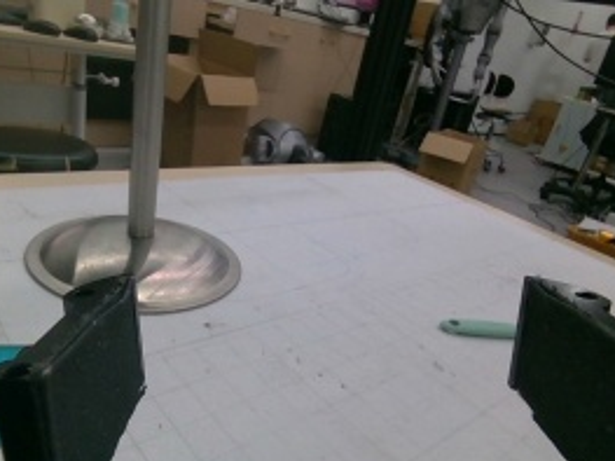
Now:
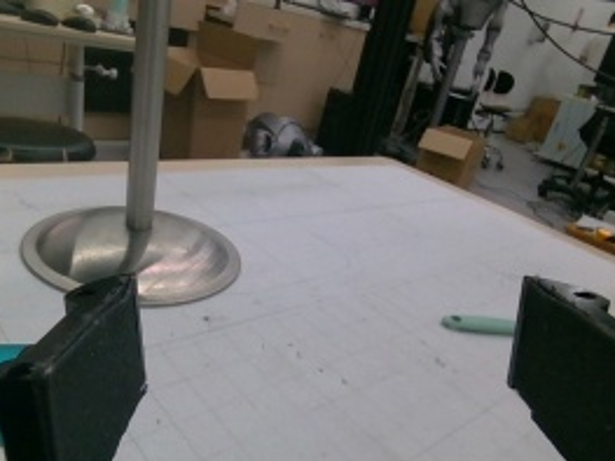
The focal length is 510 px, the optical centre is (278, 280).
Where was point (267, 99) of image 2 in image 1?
[268, 105]
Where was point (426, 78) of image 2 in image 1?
[427, 82]
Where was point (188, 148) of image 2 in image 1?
[189, 155]
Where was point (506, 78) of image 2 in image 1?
[506, 81]
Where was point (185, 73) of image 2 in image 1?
[187, 81]
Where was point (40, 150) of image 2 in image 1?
[43, 159]
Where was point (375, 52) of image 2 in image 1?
[375, 57]
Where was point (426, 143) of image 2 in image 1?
[427, 148]
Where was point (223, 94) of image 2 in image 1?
[224, 101]
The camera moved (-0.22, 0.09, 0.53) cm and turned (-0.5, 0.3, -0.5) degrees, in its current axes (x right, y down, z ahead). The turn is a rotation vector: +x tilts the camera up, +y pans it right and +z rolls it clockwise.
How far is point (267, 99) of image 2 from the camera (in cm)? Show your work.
Match in image 1: (268, 105)
Lens distortion: small
With the camera's turn undone = (268, 105) rotated by (0.5, -0.3, 0.5) degrees = (267, 100)
Shift in y = 100 − 99 = 1 px, too small to triangulate
Depth by eye ≈ 309.5 cm
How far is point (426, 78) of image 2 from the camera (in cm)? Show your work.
Match in image 1: (427, 82)
Lens distortion: small
With the camera's turn undone = (427, 82) rotated by (0.5, -0.3, 0.5) degrees = (426, 78)
Shift in x = 426 − 426 = 0 px, too small to triangulate
Depth by eye ≈ 371.9 cm
